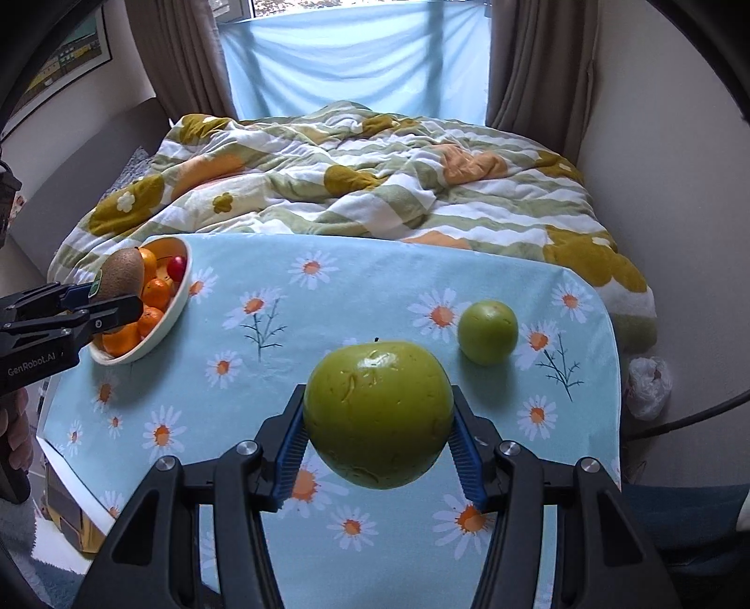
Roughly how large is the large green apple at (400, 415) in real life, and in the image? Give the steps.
Physical size ≈ 4.9 cm
Endpoints: (303, 415), (453, 415)
Size in the image = 453 − 303 = 150 px
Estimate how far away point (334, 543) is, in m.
0.166
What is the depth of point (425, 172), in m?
0.641
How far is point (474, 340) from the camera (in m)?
0.218
